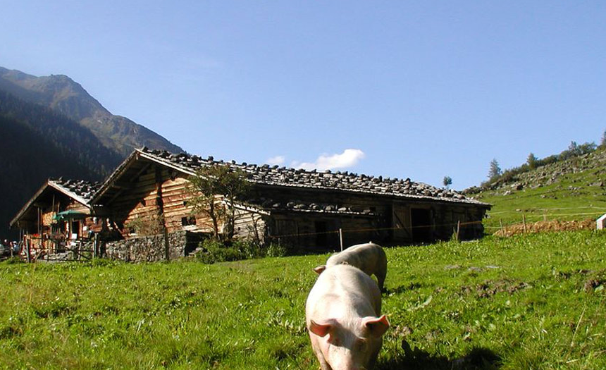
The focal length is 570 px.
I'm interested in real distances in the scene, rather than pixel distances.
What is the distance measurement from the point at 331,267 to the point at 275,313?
236 centimetres

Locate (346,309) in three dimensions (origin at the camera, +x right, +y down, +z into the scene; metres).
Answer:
(0.48, 1.37, 6.26)

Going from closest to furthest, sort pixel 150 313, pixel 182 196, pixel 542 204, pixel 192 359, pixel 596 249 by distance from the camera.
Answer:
pixel 192 359, pixel 150 313, pixel 596 249, pixel 182 196, pixel 542 204

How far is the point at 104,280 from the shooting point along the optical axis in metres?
16.7

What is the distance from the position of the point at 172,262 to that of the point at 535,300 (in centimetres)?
1733

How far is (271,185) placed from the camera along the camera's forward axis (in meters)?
30.0

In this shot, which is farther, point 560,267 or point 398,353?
point 560,267

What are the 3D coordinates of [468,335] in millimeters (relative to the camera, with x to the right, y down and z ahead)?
(2204, 2004, 7588)

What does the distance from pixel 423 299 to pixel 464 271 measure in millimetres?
4218

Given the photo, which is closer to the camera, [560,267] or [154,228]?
[560,267]

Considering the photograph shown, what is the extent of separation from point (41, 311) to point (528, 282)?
9.56 m

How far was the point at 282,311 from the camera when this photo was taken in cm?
1000

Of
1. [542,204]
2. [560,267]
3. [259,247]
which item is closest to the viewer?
[560,267]

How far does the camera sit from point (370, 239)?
32.1 meters

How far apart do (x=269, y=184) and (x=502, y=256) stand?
14.7 meters

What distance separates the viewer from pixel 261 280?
14.5m

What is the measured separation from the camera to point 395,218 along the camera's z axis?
35.5m

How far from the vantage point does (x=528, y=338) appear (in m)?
7.00

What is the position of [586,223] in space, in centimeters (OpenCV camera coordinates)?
(1570, 215, 3153)

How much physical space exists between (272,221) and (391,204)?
37.1 feet

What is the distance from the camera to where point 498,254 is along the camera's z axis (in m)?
19.0

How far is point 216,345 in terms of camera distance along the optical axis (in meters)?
8.08

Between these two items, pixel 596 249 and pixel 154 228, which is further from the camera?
pixel 154 228
